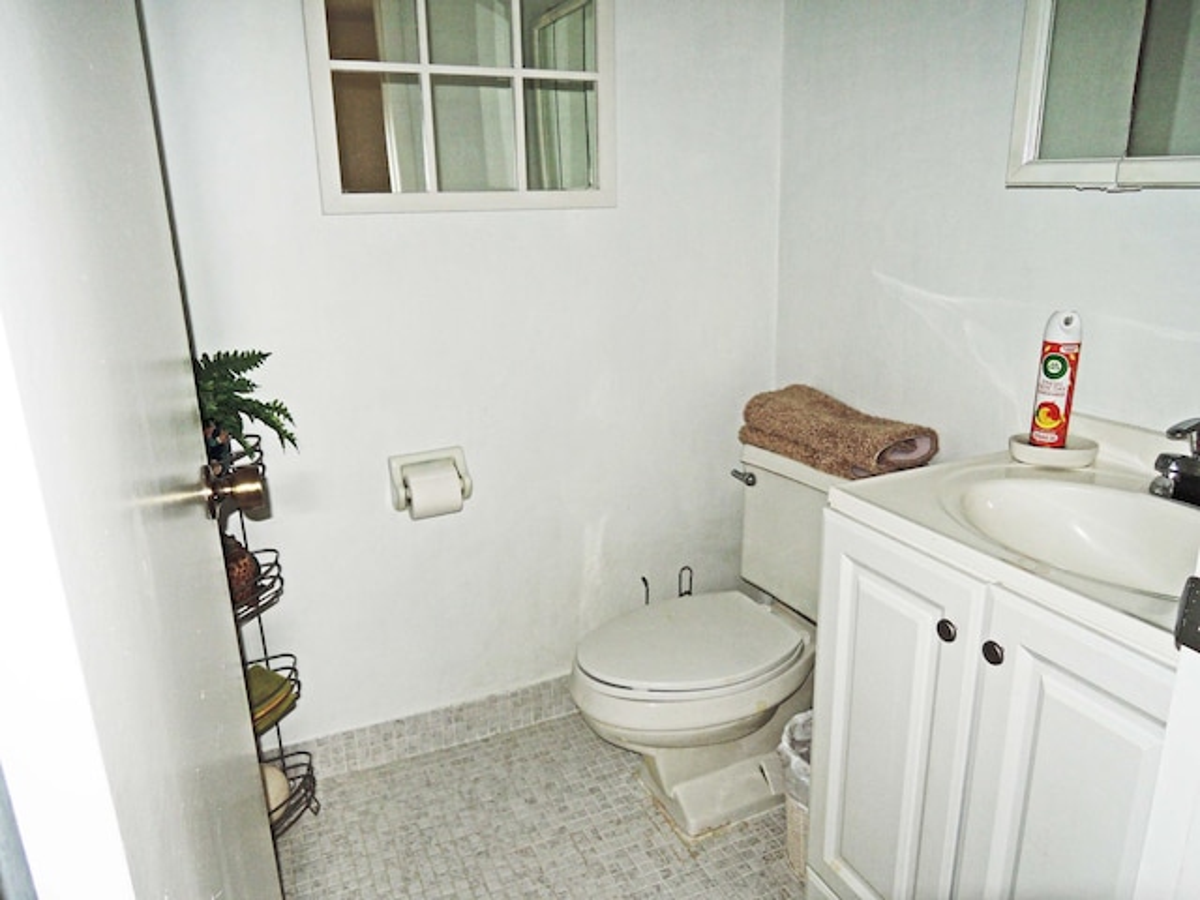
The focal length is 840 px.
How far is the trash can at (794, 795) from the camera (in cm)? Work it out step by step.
Edges: (803, 711), (798, 879)
True span: about 34.7 cm
Span in pixels = sqrt((803 - 798)^2 + (879 - 711)^2) = 168 px
Depth = focal length * true span / span in pixels = 840 * 34.7 / 168 = 173.5 cm
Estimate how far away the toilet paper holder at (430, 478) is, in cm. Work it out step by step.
Edges: (389, 483), (472, 483)
True span: about 19.2 cm
Span in pixels = 472 - 389 = 83 px
Depth = focal length * true span / span in pixels = 840 * 19.2 / 83 = 194.3 cm
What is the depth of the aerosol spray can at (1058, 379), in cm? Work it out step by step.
Edges: (1066, 310), (1045, 447)
True span: about 23.5 cm
Span in pixels = sqrt((1066 - 1045)^2 + (447 - 310)^2) = 139 px
Depth = focal length * true span / span in pixels = 840 * 23.5 / 139 = 142.0 cm
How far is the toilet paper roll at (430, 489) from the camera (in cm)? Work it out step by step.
Edges: (434, 460), (434, 518)
True span: about 13.2 cm
Span in pixels = 518 - 460 = 58 px
Depth = focal length * true span / span in pixels = 840 * 13.2 / 58 = 191.2 cm
